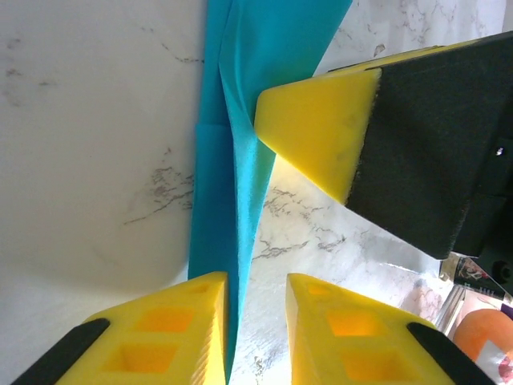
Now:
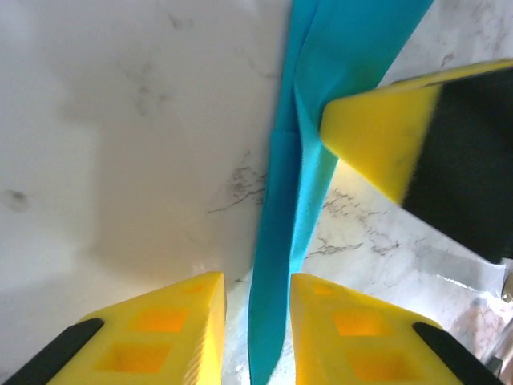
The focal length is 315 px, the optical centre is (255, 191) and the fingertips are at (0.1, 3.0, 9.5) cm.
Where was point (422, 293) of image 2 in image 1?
[371, 283]
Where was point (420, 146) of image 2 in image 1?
[361, 138]
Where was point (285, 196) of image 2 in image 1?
[218, 198]
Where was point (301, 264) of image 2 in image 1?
[249, 270]
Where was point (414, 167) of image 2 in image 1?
[356, 161]
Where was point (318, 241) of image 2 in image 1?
[261, 243]
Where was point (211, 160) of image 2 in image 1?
[121, 160]
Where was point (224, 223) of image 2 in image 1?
[147, 235]
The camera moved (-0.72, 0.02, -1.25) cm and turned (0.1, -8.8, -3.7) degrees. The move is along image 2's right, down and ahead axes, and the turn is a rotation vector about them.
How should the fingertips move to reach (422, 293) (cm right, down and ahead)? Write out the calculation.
In image 1: (371, 283)
Lens distortion: small
Without the rotation = (371, 283) rotated by (-0.1, 8.8, 3.7) degrees = (423, 300)
Shift in y = 300 - 293 = 7 px, too small to triangulate
Depth by eye ≈ 21.6 cm
Right of the camera ≈ 11.6 cm
Down from the camera ≈ 7.1 cm
From the fingertips = (right, down, depth) - fingertips = (11.6, 7.1, 21.6) - (0.1, 3.0, 9.5) = (11.5, 4.1, 12.1) cm
Between the fingers? no
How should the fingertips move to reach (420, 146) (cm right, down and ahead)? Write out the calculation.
In image 1: (361, 138)
Lens distortion: small
Without the rotation = (361, 138) rotated by (-0.1, 8.8, 3.7) degrees = (422, 144)
Shift in x = 422 - 420 = 2 px, too small to triangulate
Depth by eye ≈ 8.5 cm
Right of the camera = (x - centre x) · depth / focal length = (420 - 255) · 8.5 / 315 = 4.5 cm
Down from the camera = (y - centre y) · depth / focal length = (146 - 191) · 8.5 / 315 = -1.2 cm
From the fingertips = (right, down, depth) - fingertips = (4.5, -1.2, 8.5) - (0.1, 3.0, 9.5) = (4.4, -4.2, -1.0) cm
Between the fingers? no
